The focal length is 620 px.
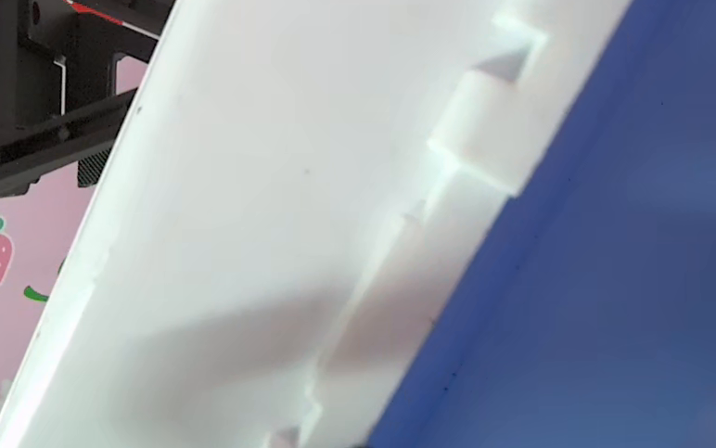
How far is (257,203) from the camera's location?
0.093m

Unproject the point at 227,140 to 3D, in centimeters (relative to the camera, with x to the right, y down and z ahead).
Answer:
(-1.9, -1.1, 8.9)

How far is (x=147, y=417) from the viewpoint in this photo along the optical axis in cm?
10.1

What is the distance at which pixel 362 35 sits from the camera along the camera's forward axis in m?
0.088

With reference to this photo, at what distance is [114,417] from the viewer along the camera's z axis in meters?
0.100

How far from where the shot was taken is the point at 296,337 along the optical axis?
0.102 meters

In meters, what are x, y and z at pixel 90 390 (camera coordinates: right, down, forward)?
(-0.043, 0.026, 0.097)

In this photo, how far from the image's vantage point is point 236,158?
3.55 inches

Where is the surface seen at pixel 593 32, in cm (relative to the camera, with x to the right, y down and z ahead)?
(2.9, -2.4, 9.1)

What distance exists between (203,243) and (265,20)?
0.106 feet

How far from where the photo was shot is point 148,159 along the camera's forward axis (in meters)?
0.087

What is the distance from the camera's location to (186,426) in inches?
4.05

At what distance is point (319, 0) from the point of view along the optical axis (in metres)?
0.085
